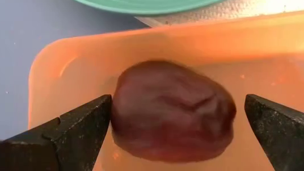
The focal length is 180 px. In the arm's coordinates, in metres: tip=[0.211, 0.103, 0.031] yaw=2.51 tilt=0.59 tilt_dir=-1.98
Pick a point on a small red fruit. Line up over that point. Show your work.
Small red fruit: at (173, 111)
Spot straight below the gripper: (178, 101)
Offset right in the image ≈ -0.002 m
Offset up in the image ≈ -0.006 m
Image right, in the arm's axes = (cos(yaw), sin(yaw)) = (cos(2.51), sin(2.51)) = (-0.807, 0.590)
Image up, in the arm's axes = (-sin(yaw), cos(yaw)) = (-0.590, -0.807)
Move = offset right × image right + offset up × image up = -0.002 × (-0.807, 0.590) + (-0.006) × (-0.590, -0.807) = (0.005, 0.004) m
New position = tip + move = (0.211, 0.103) + (0.005, 0.004) = (0.216, 0.107) m
Distance to move = √(0.005² + 0.004²) = 0.006 m
Already lined up (within 0.02 m)? 0.006 < 0.02, so yes
